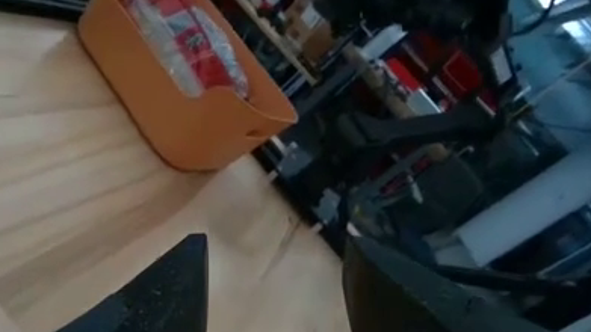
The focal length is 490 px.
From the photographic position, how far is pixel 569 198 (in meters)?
5.063

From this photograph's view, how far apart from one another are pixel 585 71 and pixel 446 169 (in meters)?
2.208

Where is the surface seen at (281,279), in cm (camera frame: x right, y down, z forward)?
(-1.7, 13.6, 58.3)

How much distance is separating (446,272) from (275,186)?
0.286 m

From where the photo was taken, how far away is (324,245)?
2.561 feet

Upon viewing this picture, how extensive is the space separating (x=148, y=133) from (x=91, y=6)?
173mm

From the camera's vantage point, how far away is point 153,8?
57.7 cm

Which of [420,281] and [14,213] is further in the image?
[14,213]

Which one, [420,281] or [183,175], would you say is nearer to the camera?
[420,281]

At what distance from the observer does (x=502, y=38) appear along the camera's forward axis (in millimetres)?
647

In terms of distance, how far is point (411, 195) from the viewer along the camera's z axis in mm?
3748

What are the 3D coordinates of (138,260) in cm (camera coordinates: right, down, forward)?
(-13.1, 7.9, 39.5)

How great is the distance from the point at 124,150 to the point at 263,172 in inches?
12.36

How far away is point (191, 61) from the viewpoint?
56.2 cm

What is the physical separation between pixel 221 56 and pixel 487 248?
5.185m

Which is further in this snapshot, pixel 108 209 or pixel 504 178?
pixel 504 178

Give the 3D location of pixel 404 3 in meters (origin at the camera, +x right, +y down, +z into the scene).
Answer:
(0.116, -0.176, 0.550)

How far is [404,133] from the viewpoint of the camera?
0.792 metres

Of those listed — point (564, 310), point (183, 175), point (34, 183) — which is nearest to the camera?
point (34, 183)

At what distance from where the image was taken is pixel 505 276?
2.486ft

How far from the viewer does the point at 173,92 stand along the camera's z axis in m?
0.515

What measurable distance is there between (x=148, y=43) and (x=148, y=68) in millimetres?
48

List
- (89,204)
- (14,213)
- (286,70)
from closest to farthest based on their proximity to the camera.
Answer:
(14,213), (89,204), (286,70)
